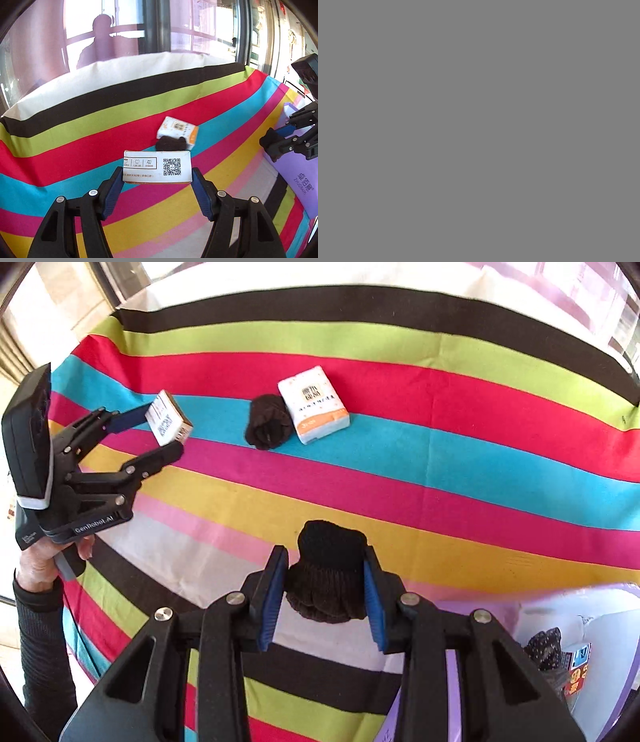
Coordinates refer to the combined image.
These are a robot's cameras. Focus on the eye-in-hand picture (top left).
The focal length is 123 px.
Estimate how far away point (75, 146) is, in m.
0.209
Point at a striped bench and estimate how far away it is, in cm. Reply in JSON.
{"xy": [79, 123], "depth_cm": 21.8}
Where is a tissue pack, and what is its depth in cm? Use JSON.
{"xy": [177, 129], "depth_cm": 24.5}
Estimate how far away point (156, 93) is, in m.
0.271
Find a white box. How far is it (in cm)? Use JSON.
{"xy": [157, 166], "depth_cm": 12.1}
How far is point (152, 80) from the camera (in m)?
0.255
